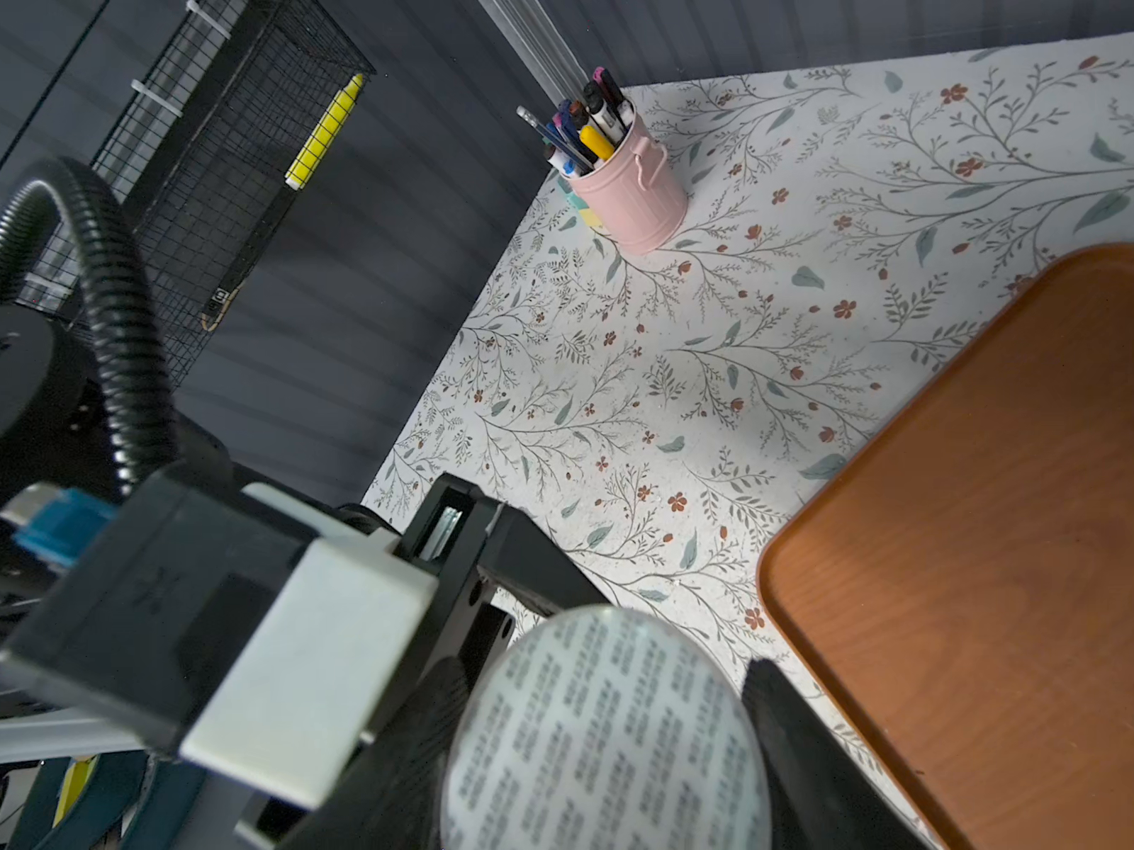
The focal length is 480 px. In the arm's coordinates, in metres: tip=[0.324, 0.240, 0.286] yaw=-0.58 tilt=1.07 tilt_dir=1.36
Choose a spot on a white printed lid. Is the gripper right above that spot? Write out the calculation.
White printed lid: at (607, 751)
Where the gripper would land: (614, 688)
Gap right in the image ~ 0.012 m
Gap up in the image ~ -0.008 m
Image right, in the arm's axes = (cos(yaw), sin(yaw)) = (cos(-0.58), sin(-0.58)) = (0.836, -0.548)
Image up, in the arm's axes = (-sin(yaw), cos(yaw)) = (0.548, 0.836)
Move = gap right * image right + gap up * image up = 0.012 * (0.836, -0.548) + (-0.008) * (0.548, 0.836) = (0.006, -0.013) m
Target = tip + move = (0.324, 0.240) + (0.006, -0.013) = (0.330, 0.227) m
Distance to move = sqrt(0.006**2 + (-0.013)**2) = 0.014 m
Lined up (within 0.02 m)? 0.014 < 0.02, so yes
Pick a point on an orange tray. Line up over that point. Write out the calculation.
Orange tray: at (1037, 588)
Where the gripper would land: (614, 688)
Gap right in the image ~ 0.105 m
Gap up in the image ~ 0.048 m
Image right, in the arm's axes = (cos(yaw), sin(yaw)) = (cos(-0.58), sin(-0.58)) = (0.836, -0.548)
Image up, in the arm's axes = (-sin(yaw), cos(yaw)) = (0.548, 0.836)
Move = gap right * image right + gap up * image up = 0.105 * (0.836, -0.548) + 0.048 * (0.548, 0.836) = (0.114, -0.017) m
Target = tip + move = (0.324, 0.240) + (0.114, -0.017) = (0.438, 0.223) m
Distance to move = sqrt(0.114**2 + (-0.017)**2) = 0.115 m
Already lined up (within 0.02 m)? 0.115 >= 0.02, so no
